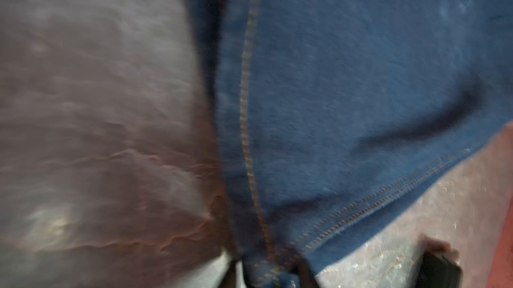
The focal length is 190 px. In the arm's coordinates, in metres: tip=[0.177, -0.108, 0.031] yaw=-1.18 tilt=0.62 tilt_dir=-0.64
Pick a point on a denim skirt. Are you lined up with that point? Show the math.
Denim skirt: at (350, 97)
Where the gripper would land if it went straight down: (249, 246)
Gap right in the picture ≈ 0.052 m
Gap up in the picture ≈ 0.081 m
Picture right, in the arm's axes = (cos(yaw), sin(yaw)) = (cos(-1.18), sin(-1.18)) = (0.381, -0.925)
Picture up, in the arm's axes = (-sin(yaw), cos(yaw)) = (0.925, 0.381)
Move = gap right · picture right + gap up · picture up = 0.052 · (0.381, -0.925) + 0.081 · (0.925, 0.381) = (0.095, -0.017) m
New position = tip + move = (0.177, -0.108) + (0.095, -0.017) = (0.272, -0.125) m
Length of the move = √(0.095² + (-0.017)²) = 0.097 m
Lined up (within 0.02 m)? 0.097 ≥ 0.02, so no
